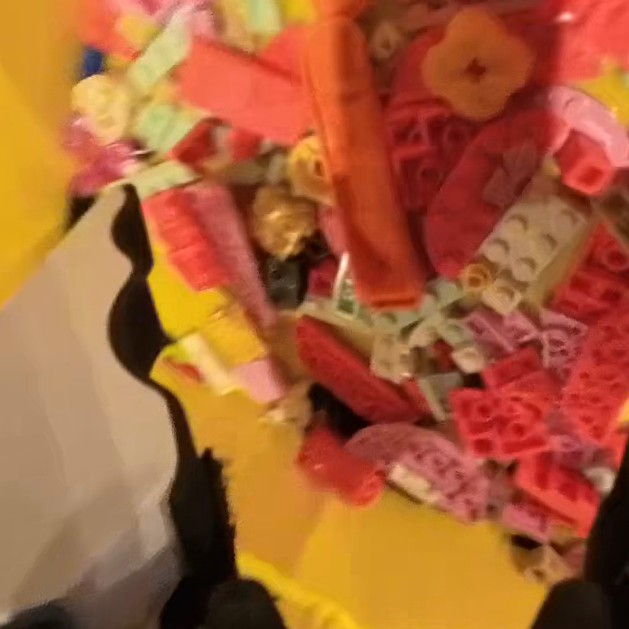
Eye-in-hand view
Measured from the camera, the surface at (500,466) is 8 inches away.
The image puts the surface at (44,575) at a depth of 3 inches.
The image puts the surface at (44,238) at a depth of 9 inches.
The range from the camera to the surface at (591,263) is 6 inches.
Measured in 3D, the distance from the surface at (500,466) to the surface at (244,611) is 6 inches.
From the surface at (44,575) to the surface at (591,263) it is 5 inches.
